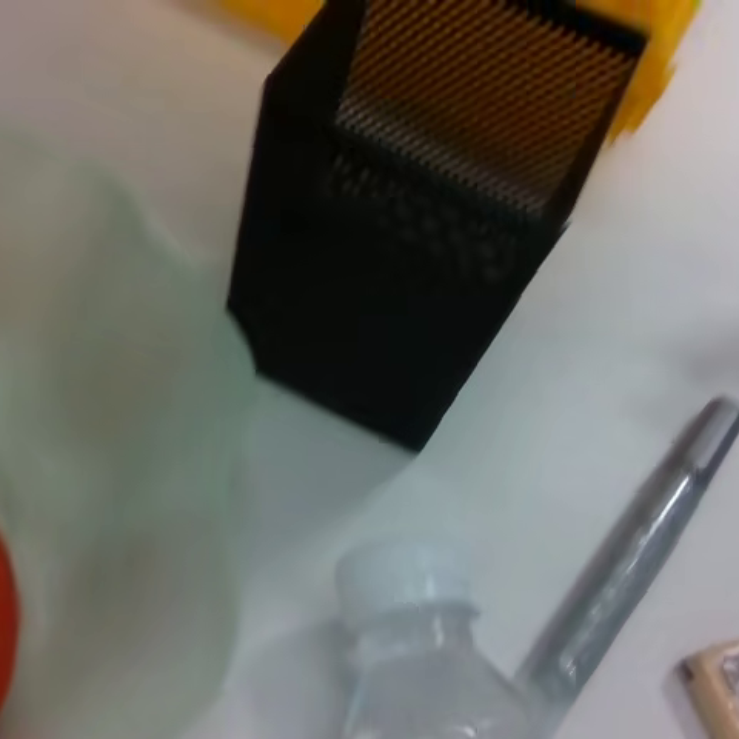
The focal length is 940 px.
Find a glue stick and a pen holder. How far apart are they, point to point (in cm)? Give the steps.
Glue stick: pixel (636, 555), depth ~ 26.6 cm
Pen holder: pixel (434, 262), depth ~ 21.8 cm
Offset in the image plane ~ 10.1 cm
Depth offset = 26.6 - 21.8 = 4.8 cm
Distance = sqrt(offset in the image plane**2 + depth offset**2) = sqrt(10.1**2 + 4.8**2) = 11.2 cm
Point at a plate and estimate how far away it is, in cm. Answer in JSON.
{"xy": [20, 356], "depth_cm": 27.8}
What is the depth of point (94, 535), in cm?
25.4
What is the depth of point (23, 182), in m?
0.26
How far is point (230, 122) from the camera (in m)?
0.34
